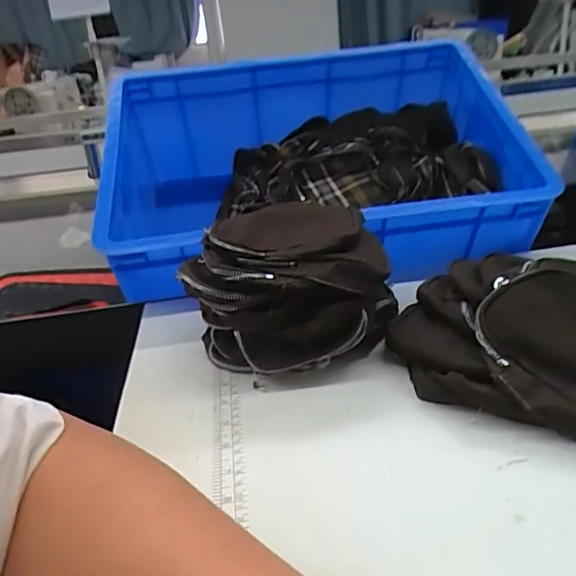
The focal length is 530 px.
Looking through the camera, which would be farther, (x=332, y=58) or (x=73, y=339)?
(x=332, y=58)

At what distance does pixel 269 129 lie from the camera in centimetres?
89.0

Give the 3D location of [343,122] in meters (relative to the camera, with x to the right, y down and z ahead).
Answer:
(0.086, -0.258, 0.826)

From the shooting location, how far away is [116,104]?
2.392 ft

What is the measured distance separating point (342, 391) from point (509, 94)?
876mm

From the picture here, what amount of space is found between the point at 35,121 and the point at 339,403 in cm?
131.8

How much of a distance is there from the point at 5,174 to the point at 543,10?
6.539ft

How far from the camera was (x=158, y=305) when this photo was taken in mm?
593

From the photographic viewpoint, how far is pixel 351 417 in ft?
1.32

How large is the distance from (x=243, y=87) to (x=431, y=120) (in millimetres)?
294

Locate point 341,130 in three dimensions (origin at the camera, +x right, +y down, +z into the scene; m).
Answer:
(0.083, -0.241, 0.816)

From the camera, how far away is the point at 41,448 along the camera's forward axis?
269mm

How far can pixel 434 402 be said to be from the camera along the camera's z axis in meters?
0.41

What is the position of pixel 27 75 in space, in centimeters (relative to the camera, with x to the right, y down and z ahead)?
(-90.1, -73.4, 184.0)

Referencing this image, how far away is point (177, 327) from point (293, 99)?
47.6cm

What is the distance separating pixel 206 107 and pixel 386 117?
280mm

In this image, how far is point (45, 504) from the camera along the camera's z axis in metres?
0.25

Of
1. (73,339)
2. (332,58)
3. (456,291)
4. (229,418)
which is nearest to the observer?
(229,418)

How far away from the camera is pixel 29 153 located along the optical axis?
958 millimetres

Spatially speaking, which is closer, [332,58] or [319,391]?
[319,391]

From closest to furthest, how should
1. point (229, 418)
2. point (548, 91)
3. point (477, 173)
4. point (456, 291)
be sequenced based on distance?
point (229, 418) → point (456, 291) → point (477, 173) → point (548, 91)

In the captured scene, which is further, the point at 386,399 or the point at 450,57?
the point at 450,57

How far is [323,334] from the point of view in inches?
16.99
